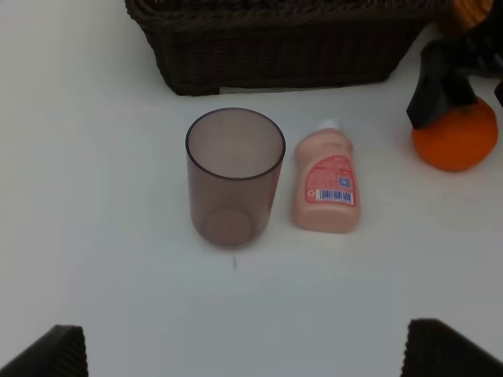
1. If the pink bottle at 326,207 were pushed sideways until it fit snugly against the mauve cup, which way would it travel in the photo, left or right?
Left.
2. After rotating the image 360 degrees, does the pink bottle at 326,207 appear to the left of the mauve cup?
No.
